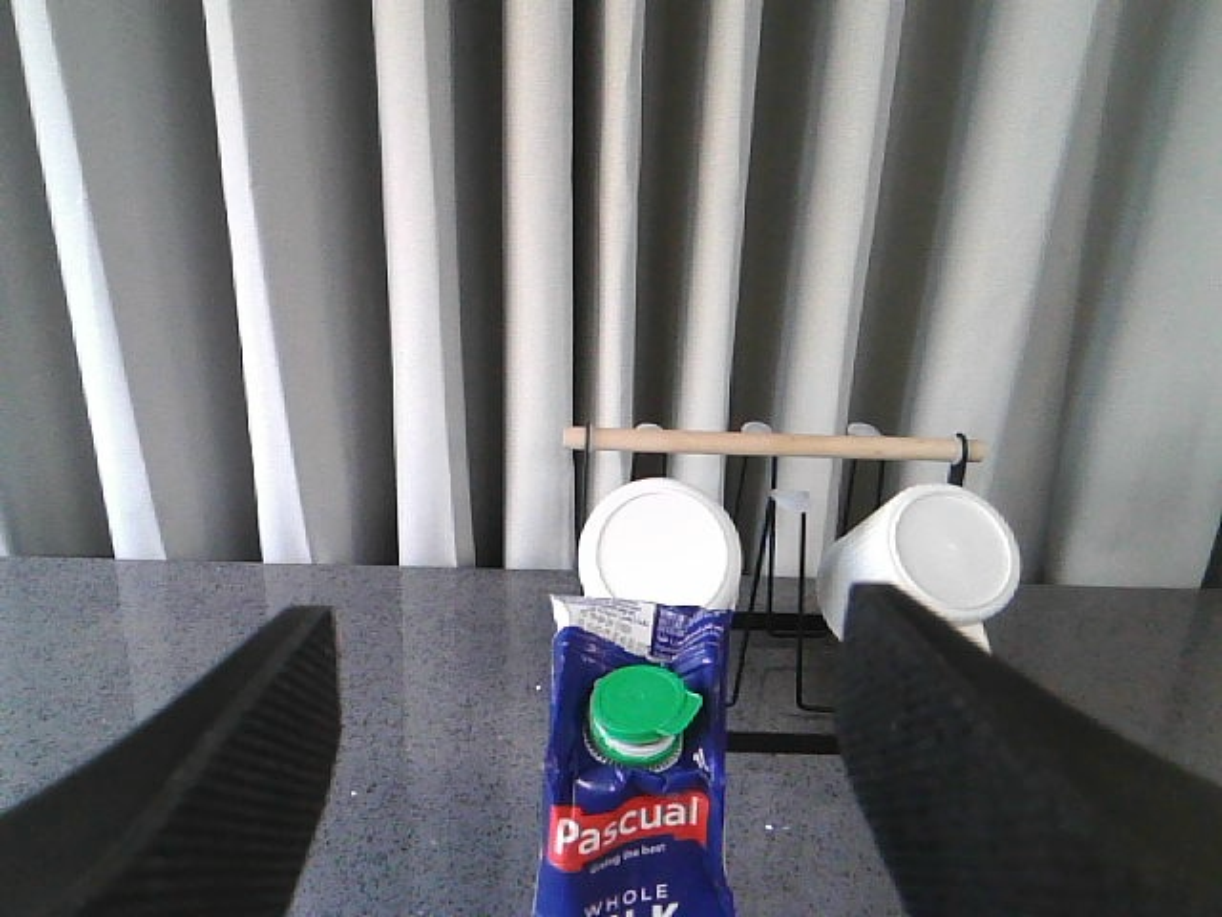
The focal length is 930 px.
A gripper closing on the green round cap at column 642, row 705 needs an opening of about 3 cm.
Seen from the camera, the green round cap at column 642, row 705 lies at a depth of 29 cm.
